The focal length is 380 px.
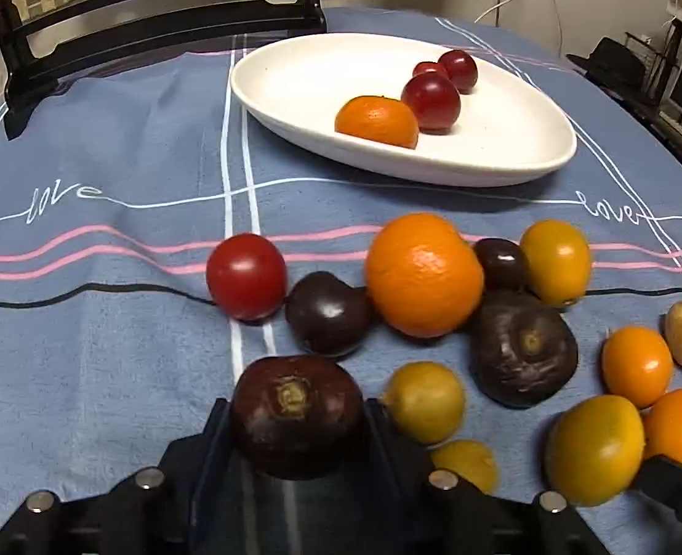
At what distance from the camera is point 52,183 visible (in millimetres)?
190

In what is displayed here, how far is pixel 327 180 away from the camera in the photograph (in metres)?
0.200

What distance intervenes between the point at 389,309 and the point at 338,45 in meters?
0.296

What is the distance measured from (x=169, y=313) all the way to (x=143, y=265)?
0.094ft

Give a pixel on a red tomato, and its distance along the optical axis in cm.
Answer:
(246, 276), 13.2 cm

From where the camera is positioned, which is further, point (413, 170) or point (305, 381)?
point (413, 170)

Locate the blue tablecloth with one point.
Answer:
(48,351)

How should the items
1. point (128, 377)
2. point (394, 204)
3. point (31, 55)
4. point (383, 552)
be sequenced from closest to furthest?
point (383, 552) → point (128, 377) → point (394, 204) → point (31, 55)

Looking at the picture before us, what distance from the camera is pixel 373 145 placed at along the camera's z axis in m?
0.167

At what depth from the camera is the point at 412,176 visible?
0.183 metres

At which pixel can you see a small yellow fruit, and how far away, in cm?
(425, 403), 10.9 cm

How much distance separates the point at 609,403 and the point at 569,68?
22.31 inches

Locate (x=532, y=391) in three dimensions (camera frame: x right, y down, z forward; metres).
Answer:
(0.070, 0.039, 0.120)

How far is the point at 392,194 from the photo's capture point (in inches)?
7.93

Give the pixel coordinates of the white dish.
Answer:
(295,85)

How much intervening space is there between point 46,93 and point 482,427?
0.520 metres

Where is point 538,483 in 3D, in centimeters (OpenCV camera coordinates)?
(7.5, 7.2, 11.0)

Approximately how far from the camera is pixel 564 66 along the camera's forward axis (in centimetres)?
43.5

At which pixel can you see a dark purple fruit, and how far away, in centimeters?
[296, 422], 10.1 centimeters

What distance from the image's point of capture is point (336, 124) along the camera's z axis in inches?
7.39

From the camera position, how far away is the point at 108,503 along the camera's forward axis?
5.7 centimetres

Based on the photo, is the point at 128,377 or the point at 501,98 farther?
the point at 501,98
